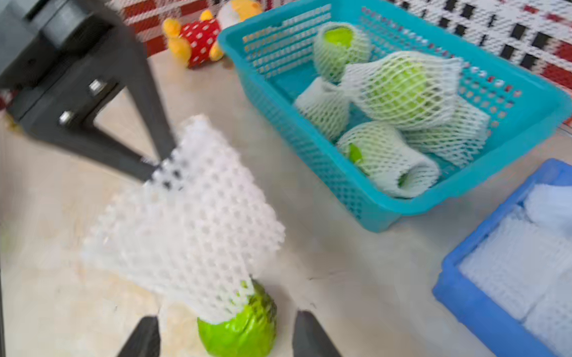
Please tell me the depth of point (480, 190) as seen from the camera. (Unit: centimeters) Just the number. 47.0
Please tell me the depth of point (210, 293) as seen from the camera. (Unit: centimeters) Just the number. 19.5
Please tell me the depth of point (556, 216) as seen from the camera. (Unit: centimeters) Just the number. 41.0
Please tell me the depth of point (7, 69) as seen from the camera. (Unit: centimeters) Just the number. 11.0
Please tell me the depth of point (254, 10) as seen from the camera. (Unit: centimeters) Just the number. 57.0
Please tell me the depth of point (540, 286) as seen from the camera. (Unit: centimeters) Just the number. 34.6
